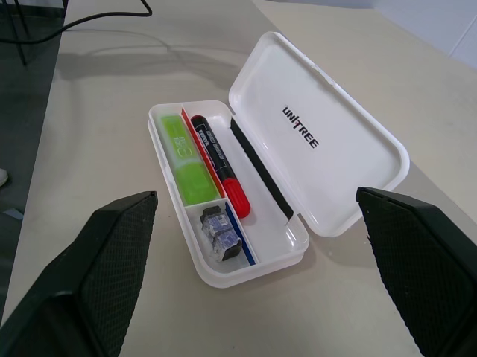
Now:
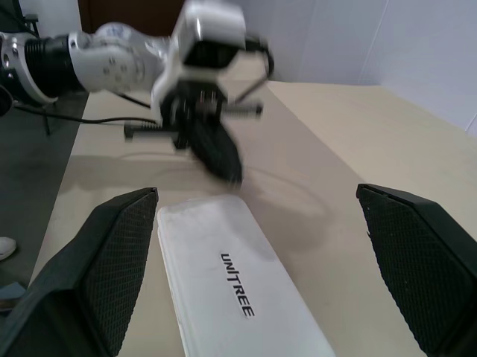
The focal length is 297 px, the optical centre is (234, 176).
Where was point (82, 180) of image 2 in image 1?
[73, 82]
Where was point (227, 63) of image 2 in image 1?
out of view
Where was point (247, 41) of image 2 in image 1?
out of view
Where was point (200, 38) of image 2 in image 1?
out of view
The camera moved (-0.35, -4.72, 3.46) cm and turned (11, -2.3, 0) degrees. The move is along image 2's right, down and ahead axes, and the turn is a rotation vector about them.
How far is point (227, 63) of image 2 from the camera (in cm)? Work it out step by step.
Match in image 1: out of view, so can't triangulate
Depth by eye: about 23.7 cm
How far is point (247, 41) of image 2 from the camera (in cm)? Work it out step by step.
Match in image 1: out of view, so can't triangulate
Depth by eye: about 22.5 cm
